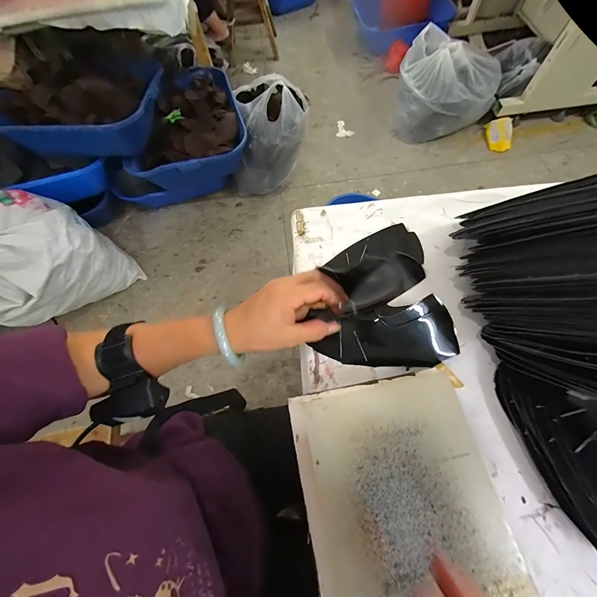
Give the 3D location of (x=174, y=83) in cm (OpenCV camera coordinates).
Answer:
(-57.7, -100.1, 125.8)

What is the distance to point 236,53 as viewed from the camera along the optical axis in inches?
65.96

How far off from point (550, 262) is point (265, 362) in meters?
0.920

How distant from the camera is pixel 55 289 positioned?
98.3 cm

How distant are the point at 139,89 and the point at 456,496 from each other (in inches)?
56.75

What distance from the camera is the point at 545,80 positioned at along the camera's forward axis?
1237 millimetres

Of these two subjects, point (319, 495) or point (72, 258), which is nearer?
point (319, 495)

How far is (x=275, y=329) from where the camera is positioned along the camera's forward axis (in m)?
0.271

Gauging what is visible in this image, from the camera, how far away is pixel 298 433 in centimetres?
31.4

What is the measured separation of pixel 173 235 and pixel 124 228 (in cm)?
24.4

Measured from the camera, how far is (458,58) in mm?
1263

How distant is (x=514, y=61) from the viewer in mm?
1316

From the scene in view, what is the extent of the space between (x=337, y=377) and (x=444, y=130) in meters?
1.534

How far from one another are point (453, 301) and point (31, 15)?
1.470 metres

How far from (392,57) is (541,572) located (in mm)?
2125

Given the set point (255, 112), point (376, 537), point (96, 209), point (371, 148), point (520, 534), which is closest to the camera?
point (376, 537)

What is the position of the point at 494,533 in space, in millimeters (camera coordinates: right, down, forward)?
(183, 220, 254)

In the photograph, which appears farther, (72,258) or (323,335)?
(72,258)

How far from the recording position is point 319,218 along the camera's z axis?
1.490 feet

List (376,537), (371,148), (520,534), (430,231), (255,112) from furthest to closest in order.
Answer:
(371,148)
(255,112)
(430,231)
(520,534)
(376,537)

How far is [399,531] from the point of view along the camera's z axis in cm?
25.7

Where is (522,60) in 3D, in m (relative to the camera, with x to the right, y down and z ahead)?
(1.083, -1.146, 1.306)

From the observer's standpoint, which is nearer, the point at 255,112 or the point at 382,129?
the point at 255,112
